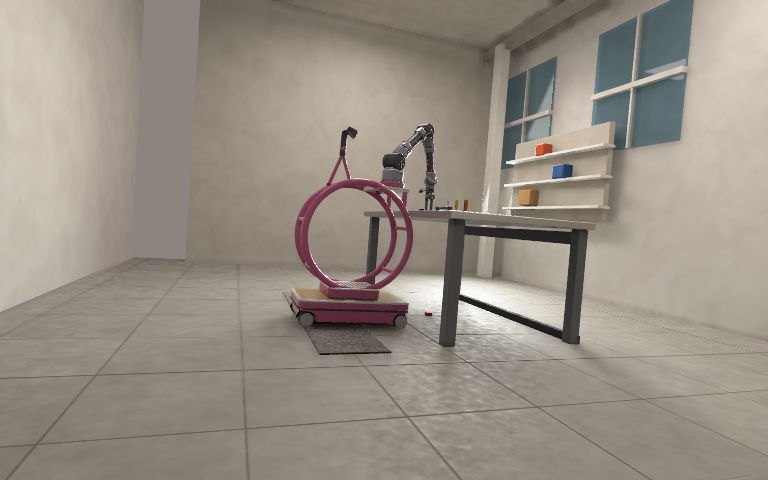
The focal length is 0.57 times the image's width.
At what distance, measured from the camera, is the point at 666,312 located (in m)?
4.537

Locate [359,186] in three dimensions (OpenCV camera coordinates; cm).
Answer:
(-18.8, -41.0, 340.2)

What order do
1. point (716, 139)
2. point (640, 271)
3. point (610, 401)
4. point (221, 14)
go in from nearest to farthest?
point (610, 401), point (716, 139), point (640, 271), point (221, 14)

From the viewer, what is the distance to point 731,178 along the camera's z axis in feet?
13.179

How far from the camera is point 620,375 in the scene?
2.450 metres

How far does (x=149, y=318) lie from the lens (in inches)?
115.57

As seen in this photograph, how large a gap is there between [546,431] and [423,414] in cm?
46.5

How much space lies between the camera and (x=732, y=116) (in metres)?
4.040

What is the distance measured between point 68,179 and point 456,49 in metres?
5.941

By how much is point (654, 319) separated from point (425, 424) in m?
3.676

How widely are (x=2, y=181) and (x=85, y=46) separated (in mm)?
1932

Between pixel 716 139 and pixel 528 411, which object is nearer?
pixel 528 411

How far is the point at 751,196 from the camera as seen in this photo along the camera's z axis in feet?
12.640

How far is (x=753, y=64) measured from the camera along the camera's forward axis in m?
3.899

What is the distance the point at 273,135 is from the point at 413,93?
2363 millimetres

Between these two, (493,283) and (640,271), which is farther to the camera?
(493,283)

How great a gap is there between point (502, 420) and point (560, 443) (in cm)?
23.0

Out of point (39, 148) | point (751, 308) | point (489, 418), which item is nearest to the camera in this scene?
point (489, 418)

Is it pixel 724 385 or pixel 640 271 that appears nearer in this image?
pixel 724 385

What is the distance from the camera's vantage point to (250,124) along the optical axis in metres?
6.441

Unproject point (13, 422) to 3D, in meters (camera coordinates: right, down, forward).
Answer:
(-1.211, 0.597, 1.452)

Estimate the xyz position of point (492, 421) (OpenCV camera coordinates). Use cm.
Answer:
(42.3, 70.8, 173.2)

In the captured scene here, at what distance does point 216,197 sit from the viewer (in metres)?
6.351
